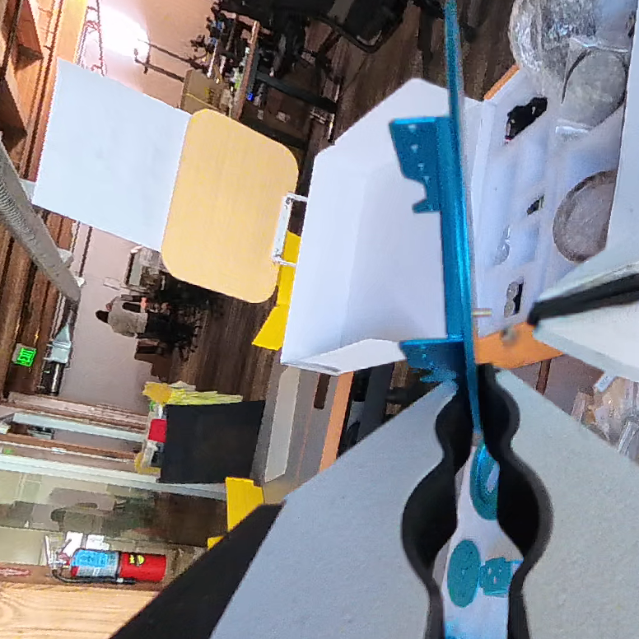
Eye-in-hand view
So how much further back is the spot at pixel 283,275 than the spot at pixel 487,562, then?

About 1129 millimeters.

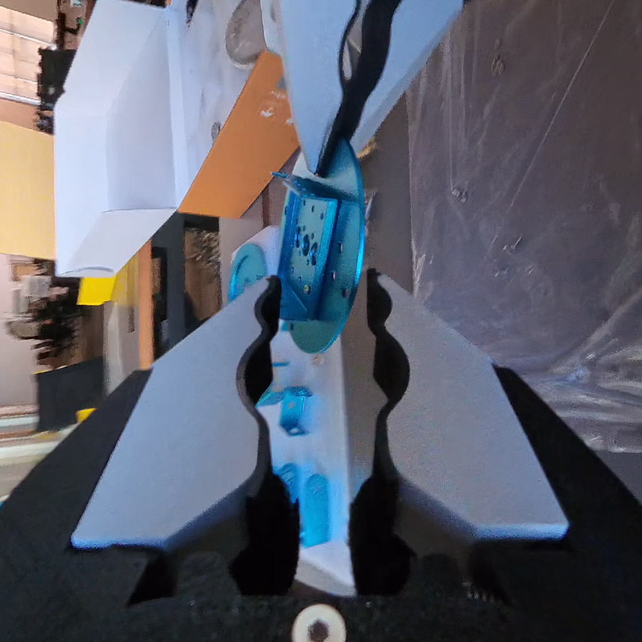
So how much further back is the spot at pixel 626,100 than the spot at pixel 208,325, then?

About 107 millimeters.

